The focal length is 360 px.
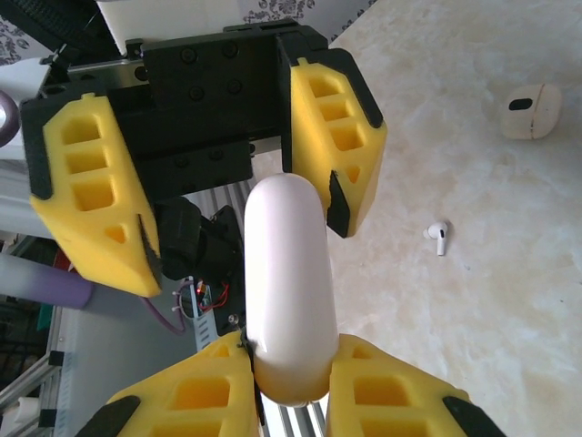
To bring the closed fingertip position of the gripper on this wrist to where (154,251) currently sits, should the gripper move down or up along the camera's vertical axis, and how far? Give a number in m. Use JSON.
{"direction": "up", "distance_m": 0.027}

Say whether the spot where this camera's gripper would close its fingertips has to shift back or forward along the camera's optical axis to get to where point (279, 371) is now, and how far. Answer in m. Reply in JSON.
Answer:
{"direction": "back", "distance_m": 0.019}

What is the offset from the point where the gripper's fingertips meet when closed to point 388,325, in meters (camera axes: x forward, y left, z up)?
(0.251, -0.094, -0.064)

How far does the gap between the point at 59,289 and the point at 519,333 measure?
0.77m

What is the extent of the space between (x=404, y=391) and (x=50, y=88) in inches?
5.51

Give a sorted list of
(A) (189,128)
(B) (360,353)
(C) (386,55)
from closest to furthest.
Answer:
(B) (360,353), (A) (189,128), (C) (386,55)

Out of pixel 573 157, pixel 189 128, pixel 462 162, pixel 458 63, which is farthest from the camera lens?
pixel 458 63

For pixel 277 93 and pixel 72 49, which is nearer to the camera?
pixel 277 93

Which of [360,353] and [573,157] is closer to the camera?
[360,353]

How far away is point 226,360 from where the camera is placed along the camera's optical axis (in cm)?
7.7

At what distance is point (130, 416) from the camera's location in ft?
0.19

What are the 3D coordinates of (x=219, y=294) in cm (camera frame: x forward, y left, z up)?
(49.2, 9.9, -9.9)

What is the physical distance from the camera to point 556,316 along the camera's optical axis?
0.882ft

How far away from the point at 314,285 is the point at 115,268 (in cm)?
5.6

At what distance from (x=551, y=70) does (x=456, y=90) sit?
8.8 centimetres

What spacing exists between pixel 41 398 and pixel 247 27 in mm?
855

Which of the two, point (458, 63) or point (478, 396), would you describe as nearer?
point (478, 396)

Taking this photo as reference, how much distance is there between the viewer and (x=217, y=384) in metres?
0.07

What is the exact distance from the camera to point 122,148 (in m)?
0.11

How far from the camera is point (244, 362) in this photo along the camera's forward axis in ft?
0.25

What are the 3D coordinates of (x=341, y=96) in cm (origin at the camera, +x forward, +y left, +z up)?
(12.6, -1.8, 4.4)

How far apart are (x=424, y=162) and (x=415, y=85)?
11.7 centimetres

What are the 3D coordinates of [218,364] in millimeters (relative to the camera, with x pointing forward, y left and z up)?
(75, 15, -30)

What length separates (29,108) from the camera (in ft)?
0.36

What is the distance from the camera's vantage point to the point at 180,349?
0.52 metres

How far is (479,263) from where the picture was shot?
0.32 metres

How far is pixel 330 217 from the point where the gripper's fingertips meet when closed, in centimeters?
5.1
